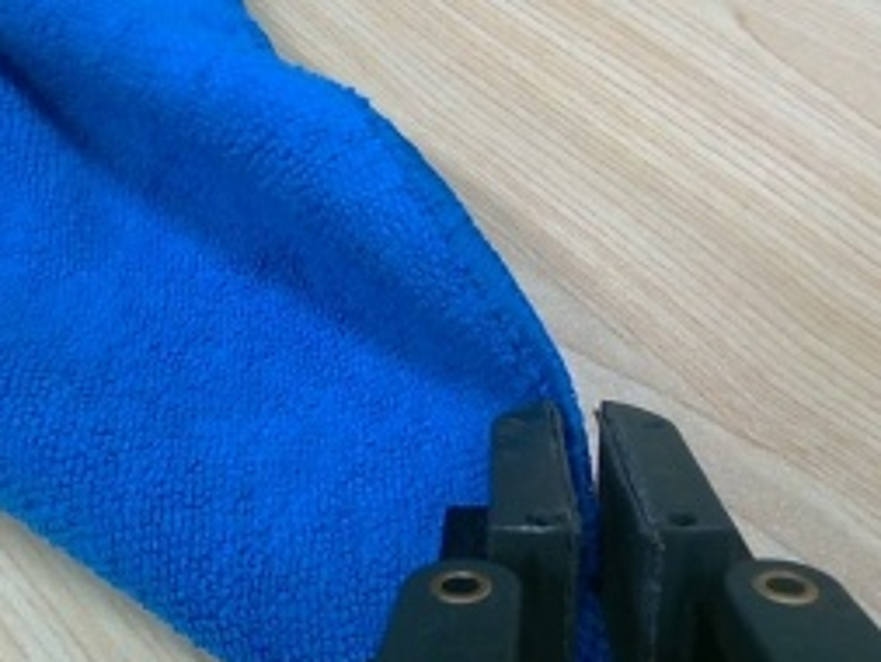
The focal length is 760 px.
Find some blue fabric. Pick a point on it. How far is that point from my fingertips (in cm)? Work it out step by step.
Where the fingertips would meet: pixel (570, 461), depth ≈ 11.2 cm
Blue fabric: pixel (144, 287), depth ≈ 14.1 cm
Forward = object depth − fingertip depth = 14.1 − 11.2 = 2.9 cm
Right of the fingertips ≈ -7.7 cm
Down from the fingertips ≈ -3.1 cm
Distance = √(forward² + right² + down²) = √(2.9² + (-7.7)² + (-3.1)²) = 8.8 cm
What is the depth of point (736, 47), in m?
0.19
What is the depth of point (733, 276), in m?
0.15
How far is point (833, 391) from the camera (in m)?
0.14
